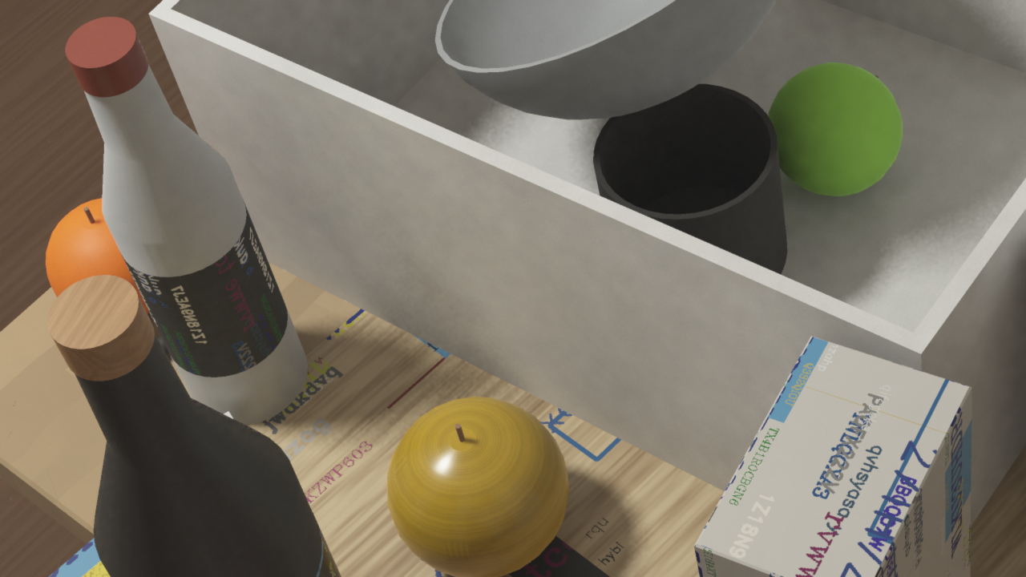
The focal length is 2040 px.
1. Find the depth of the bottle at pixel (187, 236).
35.0 inches, roughly.
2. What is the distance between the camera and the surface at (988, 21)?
41.0 inches or so.
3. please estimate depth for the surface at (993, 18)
I'd estimate 40.9 inches.
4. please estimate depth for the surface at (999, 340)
Roughly 32.3 inches from the viewpoint.
